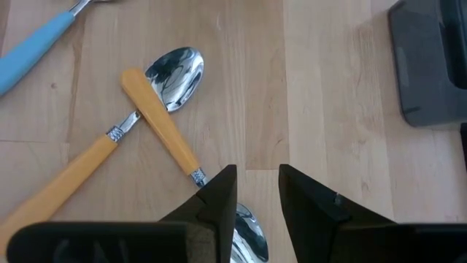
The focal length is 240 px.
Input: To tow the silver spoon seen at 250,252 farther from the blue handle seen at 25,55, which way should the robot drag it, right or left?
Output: right
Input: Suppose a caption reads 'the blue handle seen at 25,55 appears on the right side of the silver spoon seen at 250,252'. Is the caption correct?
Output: no
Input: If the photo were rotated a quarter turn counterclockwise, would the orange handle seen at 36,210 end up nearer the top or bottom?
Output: bottom
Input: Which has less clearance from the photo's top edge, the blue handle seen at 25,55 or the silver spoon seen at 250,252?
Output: the blue handle
